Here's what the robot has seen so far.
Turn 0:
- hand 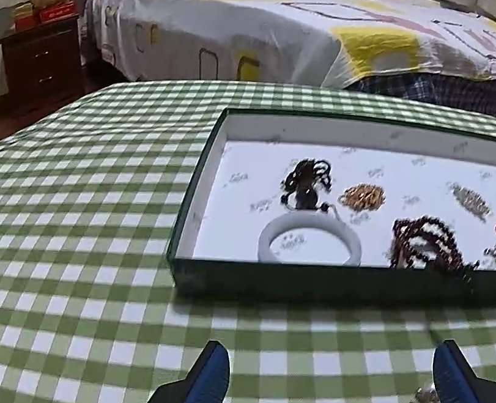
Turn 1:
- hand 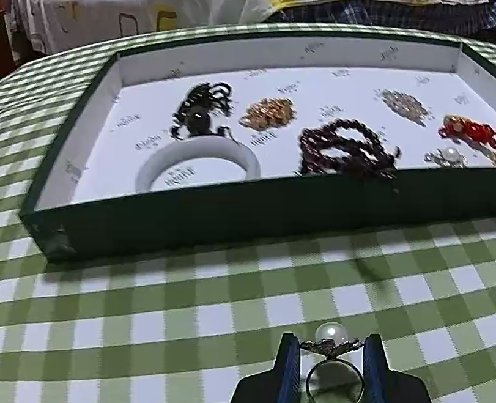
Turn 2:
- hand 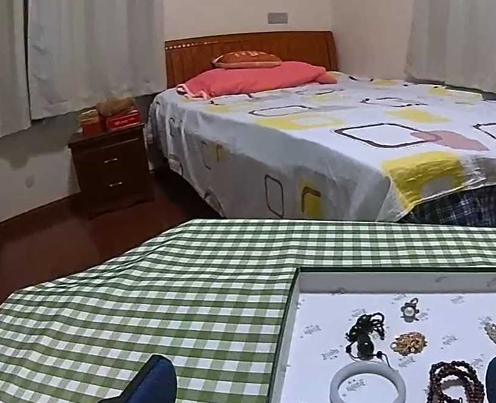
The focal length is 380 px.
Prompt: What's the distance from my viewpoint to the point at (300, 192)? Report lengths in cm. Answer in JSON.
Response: {"answer_cm": 90.1}

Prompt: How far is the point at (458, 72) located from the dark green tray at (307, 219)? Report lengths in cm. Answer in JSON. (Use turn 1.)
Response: {"answer_cm": 27.0}

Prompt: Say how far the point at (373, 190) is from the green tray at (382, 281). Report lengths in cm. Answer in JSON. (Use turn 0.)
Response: {"answer_cm": 12.1}

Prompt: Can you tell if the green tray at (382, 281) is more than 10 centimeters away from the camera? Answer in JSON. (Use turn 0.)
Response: {"answer": true}

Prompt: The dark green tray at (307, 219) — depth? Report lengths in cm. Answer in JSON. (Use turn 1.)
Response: {"answer_cm": 17.0}

